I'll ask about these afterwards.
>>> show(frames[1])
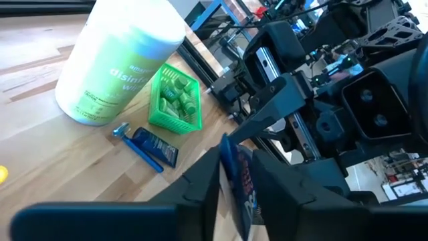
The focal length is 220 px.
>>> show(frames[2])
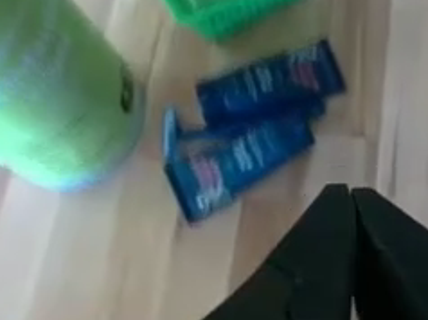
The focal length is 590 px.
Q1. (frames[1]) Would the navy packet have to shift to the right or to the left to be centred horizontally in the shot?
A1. right

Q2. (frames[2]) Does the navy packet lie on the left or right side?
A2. right

